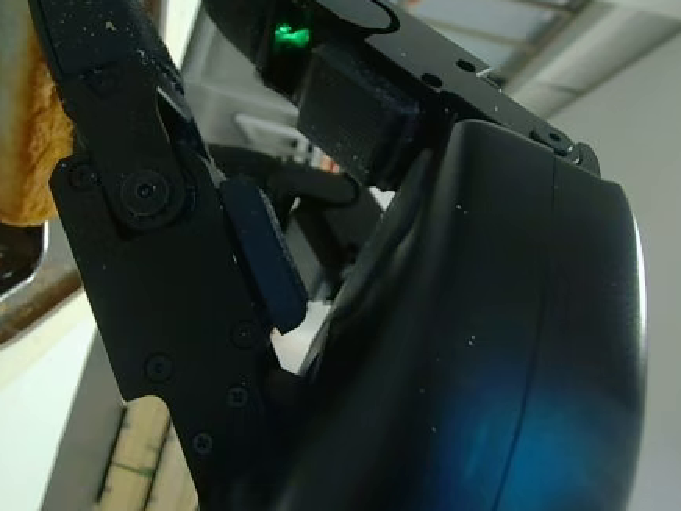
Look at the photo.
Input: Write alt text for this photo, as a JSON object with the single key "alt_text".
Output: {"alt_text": "Close-up of a black robotic gripper with a green light and a blue glow, with a golden-brown item partly visible at the left edge."}
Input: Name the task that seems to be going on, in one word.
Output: Cooking
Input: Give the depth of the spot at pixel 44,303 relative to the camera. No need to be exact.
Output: about 14cm
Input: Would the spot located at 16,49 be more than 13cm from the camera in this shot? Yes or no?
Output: no
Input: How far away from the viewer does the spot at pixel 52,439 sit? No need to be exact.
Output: about 51cm
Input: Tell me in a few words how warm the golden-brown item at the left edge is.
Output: Can't tell from the photo.
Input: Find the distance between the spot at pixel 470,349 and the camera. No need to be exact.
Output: about 6cm
